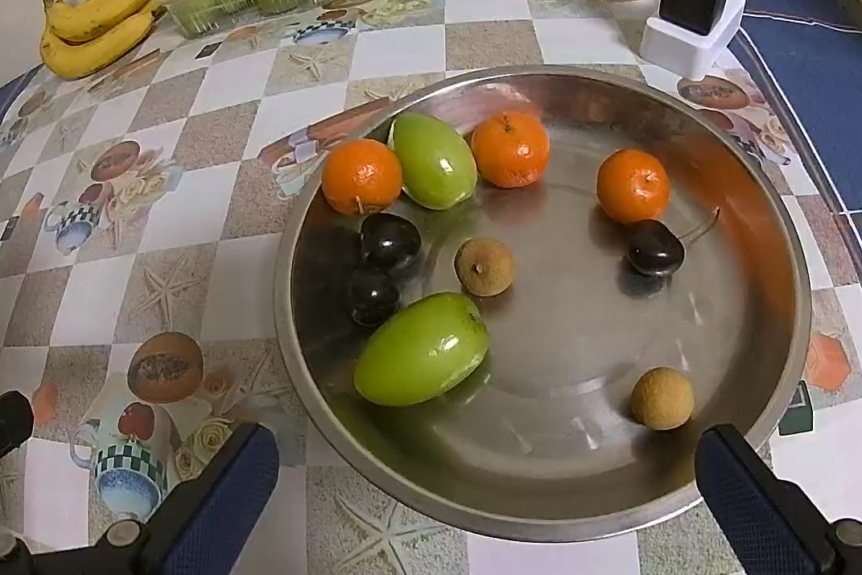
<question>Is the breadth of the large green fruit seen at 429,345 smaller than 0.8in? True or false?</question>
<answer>False.</answer>
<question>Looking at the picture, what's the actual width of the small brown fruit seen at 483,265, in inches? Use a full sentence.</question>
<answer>The span of the small brown fruit seen at 483,265 from edge to edge is 1in.</answer>
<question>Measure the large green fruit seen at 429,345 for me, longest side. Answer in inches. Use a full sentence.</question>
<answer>The maximum extent of the large green fruit seen at 429,345 is roughly 2in.</answer>
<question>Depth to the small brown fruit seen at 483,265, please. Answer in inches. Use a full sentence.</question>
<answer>The camera is separated from the small brown fruit seen at 483,265 by 8in.</answer>
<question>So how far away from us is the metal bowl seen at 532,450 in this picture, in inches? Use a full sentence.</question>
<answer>The range from the camera to the metal bowl seen at 532,450 is 8in.</answer>
